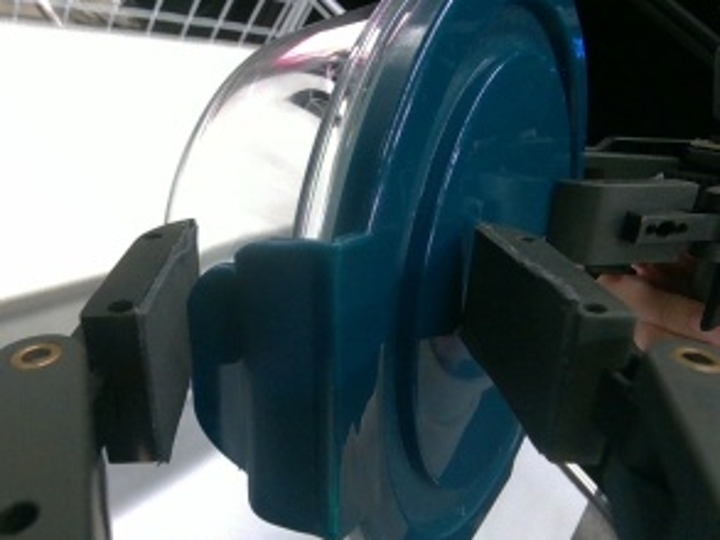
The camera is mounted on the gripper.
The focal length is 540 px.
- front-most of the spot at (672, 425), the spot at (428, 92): spot at (672, 425)
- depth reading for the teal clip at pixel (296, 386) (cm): 9
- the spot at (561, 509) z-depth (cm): 57
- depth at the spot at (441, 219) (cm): 10
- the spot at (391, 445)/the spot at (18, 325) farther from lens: spot at (18, 325)
